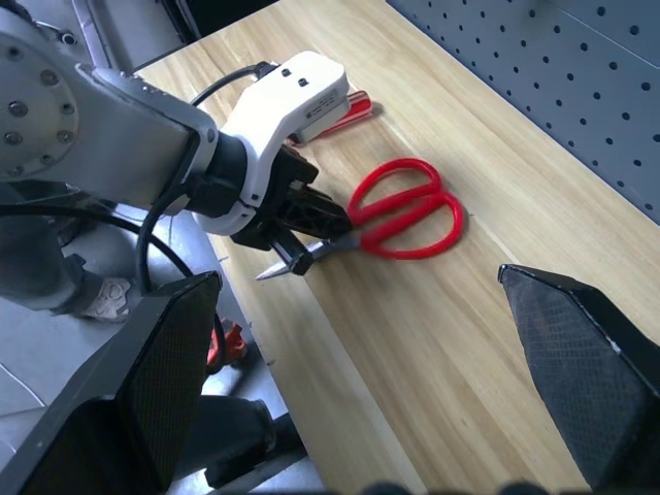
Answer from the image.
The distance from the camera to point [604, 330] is 2.7 in.
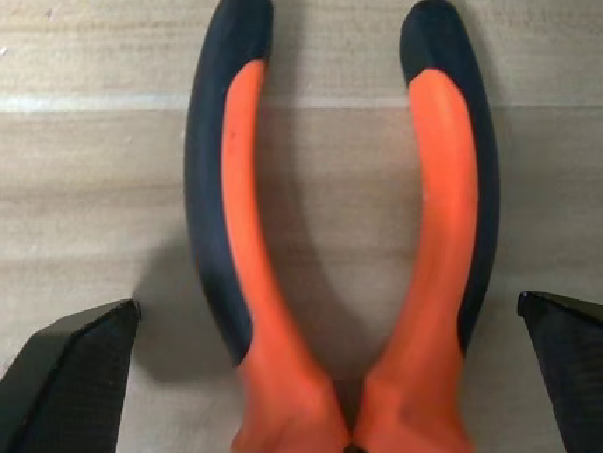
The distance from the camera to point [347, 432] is 3.7 in.
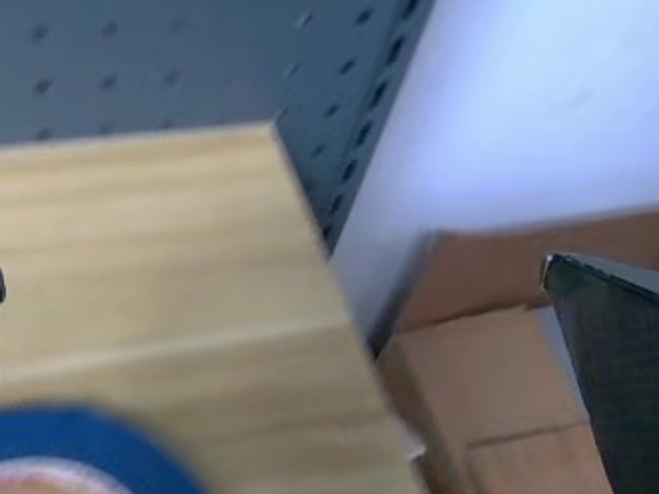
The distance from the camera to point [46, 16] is 9.7 in.
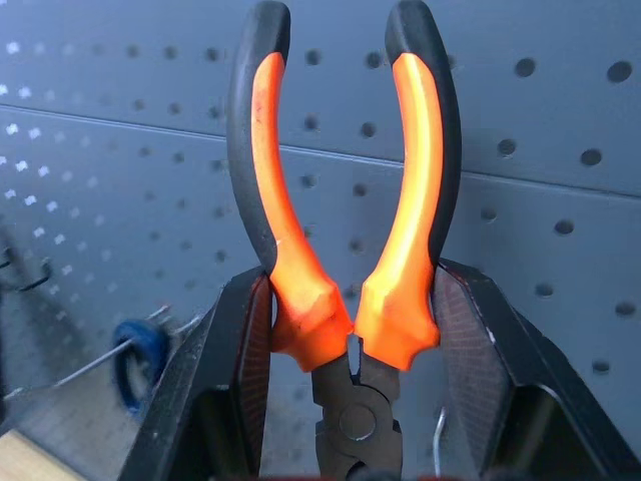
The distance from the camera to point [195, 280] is 8.2 in.
